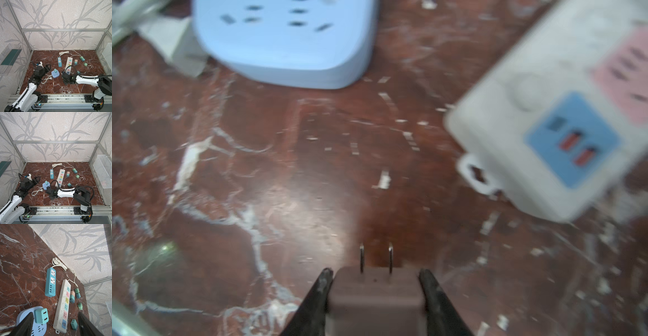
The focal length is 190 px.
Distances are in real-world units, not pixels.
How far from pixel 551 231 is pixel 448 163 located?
3.10 inches

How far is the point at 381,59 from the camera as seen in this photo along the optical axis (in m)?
0.129

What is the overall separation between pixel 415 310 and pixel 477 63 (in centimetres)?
13.8

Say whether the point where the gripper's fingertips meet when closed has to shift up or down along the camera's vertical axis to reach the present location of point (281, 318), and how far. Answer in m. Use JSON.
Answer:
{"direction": "down", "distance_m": 0.049}

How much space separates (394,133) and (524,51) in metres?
0.078

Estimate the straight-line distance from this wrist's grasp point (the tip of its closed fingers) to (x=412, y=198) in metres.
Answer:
0.054

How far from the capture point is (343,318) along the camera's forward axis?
0.075 metres

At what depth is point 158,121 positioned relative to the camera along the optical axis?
0.453 feet

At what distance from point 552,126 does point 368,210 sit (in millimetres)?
110

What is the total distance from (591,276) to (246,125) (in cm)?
25.0

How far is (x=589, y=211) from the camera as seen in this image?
0.123 m

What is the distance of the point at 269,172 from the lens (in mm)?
134

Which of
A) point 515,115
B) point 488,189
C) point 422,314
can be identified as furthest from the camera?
point 488,189

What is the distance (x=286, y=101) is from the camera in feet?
0.435

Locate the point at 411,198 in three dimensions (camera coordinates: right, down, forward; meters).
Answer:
(0.026, 0.019, 0.129)

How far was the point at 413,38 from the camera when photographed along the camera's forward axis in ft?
0.417

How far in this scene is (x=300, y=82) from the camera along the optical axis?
0.393ft

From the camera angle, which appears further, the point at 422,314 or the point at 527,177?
the point at 527,177

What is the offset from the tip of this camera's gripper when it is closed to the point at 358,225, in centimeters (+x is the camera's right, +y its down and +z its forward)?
(-0.8, -1.4, 3.6)

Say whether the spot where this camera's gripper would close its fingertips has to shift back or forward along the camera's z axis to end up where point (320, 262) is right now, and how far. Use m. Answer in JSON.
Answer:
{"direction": "forward", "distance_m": 0.038}

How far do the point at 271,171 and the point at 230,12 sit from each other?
0.087 metres

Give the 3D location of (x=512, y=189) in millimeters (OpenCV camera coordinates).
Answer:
(80, 11, 108)

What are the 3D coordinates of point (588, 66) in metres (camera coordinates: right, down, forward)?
(0.106, -0.047, 0.093)

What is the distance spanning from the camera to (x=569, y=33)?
0.306 ft

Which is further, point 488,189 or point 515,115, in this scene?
point 488,189

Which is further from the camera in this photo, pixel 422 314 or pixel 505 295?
pixel 505 295

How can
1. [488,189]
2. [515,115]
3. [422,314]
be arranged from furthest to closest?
[488,189], [515,115], [422,314]
